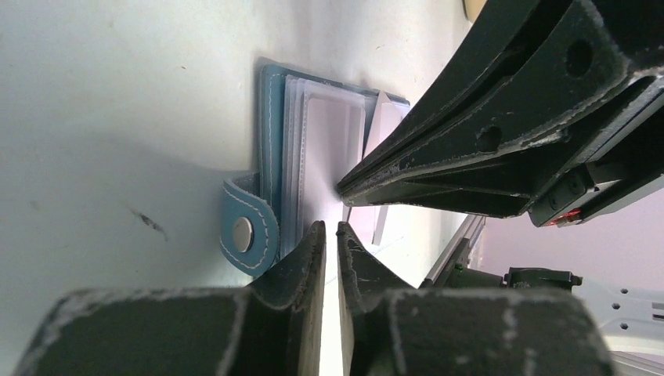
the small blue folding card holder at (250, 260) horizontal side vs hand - left
